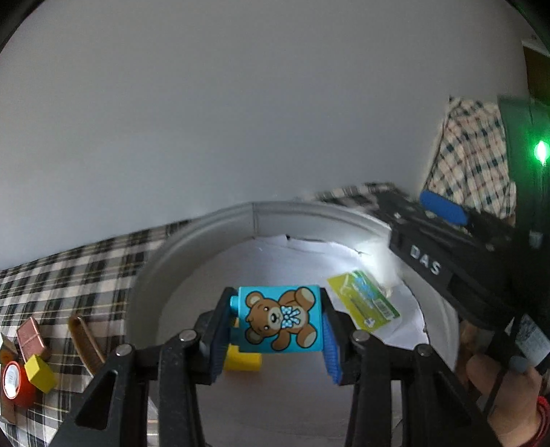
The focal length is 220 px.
sensor-to-spot at (282, 302) distance (millimeters): 96
the spot at (447, 213) distance from the spot at (295, 370) (millimeters): 186
camera-to-spot at (169, 66) distance (millimeters): 226
